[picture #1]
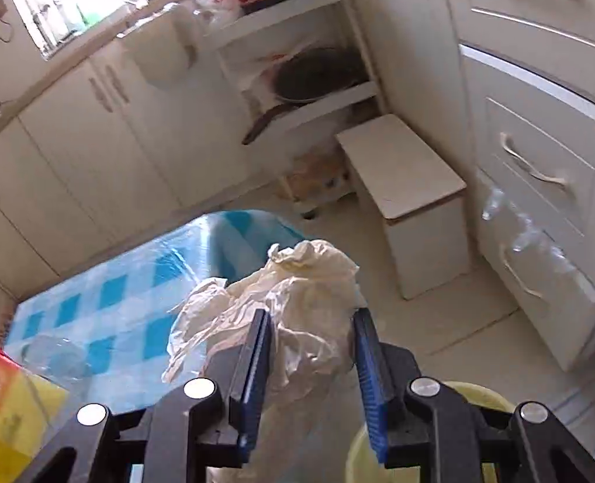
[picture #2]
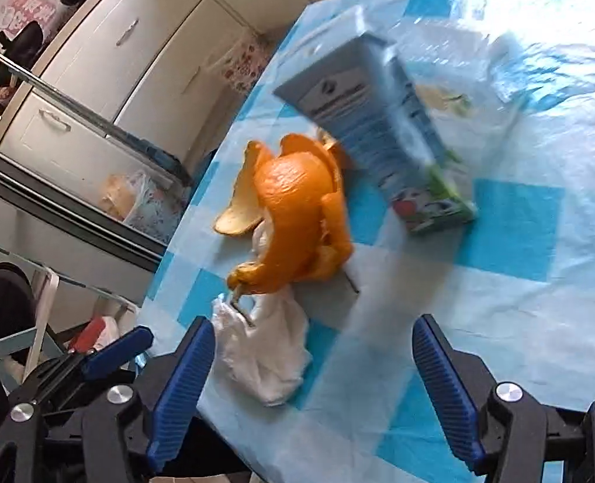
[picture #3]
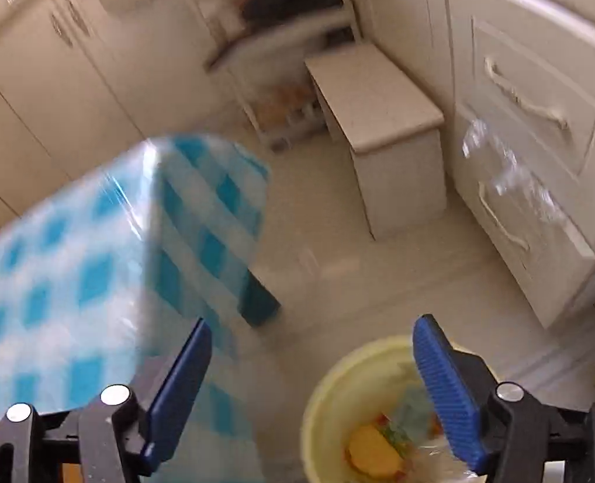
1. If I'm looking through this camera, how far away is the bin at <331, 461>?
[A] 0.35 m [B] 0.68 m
[A]
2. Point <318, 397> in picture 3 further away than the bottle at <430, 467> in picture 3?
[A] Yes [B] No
[B]
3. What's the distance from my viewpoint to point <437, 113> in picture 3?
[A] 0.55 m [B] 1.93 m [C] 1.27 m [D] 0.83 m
[A]
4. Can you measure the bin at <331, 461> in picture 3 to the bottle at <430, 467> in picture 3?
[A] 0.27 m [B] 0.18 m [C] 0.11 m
[B]
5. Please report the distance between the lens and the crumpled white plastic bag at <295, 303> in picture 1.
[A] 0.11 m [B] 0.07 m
[A]
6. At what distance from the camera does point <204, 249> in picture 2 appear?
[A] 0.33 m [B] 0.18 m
[A]
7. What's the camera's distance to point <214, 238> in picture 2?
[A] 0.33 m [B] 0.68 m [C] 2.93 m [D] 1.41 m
[A]
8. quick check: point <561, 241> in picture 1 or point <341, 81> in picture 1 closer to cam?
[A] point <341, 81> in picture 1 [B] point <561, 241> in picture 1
[B]
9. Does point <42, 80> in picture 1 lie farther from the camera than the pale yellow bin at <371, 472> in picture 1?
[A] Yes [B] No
[A]
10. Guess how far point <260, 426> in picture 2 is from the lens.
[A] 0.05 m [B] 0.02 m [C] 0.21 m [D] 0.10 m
[C]
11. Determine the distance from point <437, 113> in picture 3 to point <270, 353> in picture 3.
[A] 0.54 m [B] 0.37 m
[A]
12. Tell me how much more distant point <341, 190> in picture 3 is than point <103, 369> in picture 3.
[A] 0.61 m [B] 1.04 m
[A]
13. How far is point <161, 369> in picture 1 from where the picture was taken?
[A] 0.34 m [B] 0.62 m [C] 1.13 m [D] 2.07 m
[A]
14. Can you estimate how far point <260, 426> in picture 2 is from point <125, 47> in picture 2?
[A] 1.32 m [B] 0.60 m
[A]
